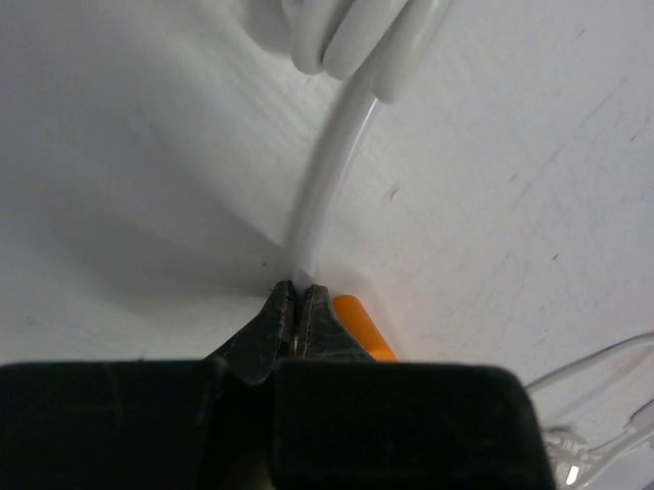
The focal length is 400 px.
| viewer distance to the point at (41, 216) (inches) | 4.3 |
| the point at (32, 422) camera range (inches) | 1.2 |
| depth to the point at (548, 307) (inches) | 9.0 |
